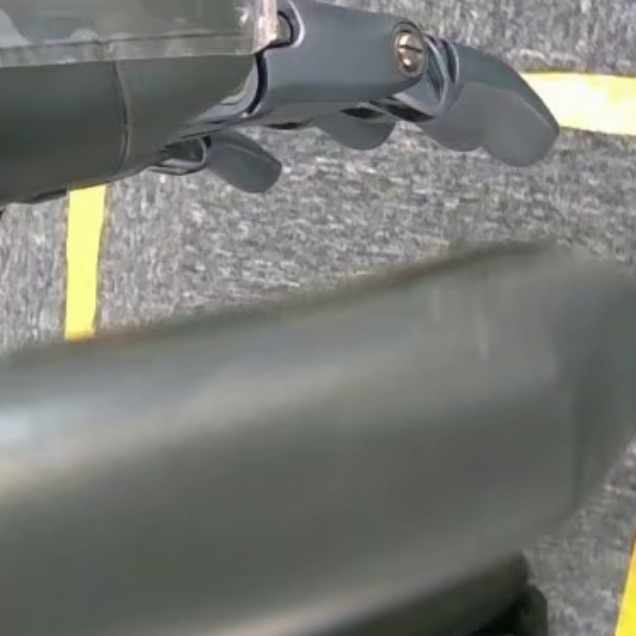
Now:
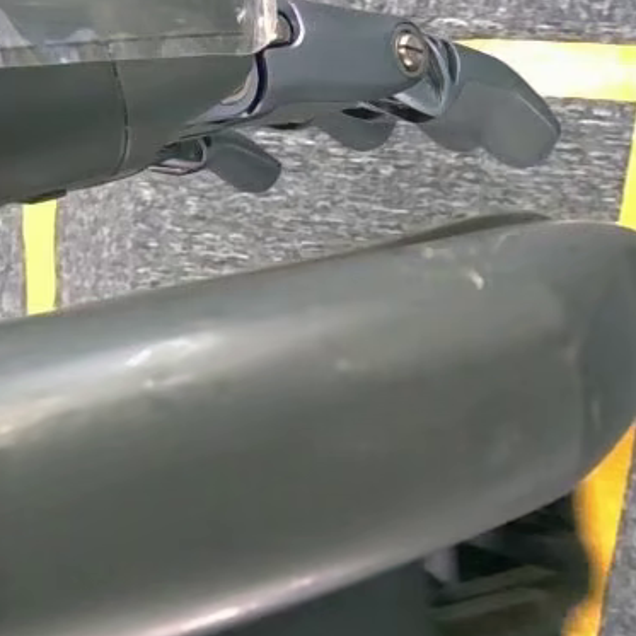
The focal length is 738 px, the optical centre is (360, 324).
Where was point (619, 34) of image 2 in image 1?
out of view
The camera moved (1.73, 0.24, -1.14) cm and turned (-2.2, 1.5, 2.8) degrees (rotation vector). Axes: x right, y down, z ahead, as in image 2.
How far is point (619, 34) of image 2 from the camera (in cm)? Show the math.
Same point in image 1: out of view, so can't triangulate
Depth by eye: about 30.1 cm
